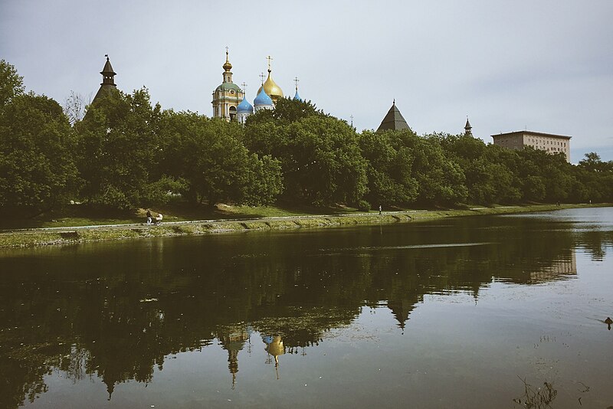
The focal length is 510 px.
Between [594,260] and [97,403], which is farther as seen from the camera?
[594,260]

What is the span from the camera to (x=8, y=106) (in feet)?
163

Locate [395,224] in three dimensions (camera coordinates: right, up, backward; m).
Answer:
(11.48, -2.61, -65.81)

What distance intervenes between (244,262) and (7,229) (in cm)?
2940

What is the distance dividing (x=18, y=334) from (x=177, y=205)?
55.7 m

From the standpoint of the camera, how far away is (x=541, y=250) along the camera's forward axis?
32.3 metres

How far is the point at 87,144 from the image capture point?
2264 inches

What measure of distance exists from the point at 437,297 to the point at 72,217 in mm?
48164

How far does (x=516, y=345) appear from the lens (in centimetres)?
1209

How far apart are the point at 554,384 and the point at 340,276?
546 inches

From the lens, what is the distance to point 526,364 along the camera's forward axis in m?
10.8

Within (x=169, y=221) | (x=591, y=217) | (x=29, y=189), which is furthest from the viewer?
(x=591, y=217)

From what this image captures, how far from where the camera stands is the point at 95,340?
13391mm

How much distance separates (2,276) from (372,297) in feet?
59.7

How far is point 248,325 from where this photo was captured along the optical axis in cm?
1467

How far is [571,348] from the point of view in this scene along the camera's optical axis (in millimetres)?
11766

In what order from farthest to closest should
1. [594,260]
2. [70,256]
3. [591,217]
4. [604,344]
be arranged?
[591,217], [70,256], [594,260], [604,344]

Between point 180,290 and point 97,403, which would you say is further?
point 180,290

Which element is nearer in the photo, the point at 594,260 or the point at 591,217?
the point at 594,260

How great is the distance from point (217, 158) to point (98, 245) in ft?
86.0

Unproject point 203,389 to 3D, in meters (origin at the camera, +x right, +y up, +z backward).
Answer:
(-1.99, -3.58, -9.91)

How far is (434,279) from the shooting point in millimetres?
22078

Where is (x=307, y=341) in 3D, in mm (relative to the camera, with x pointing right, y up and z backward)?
(29, -3476, -13008)
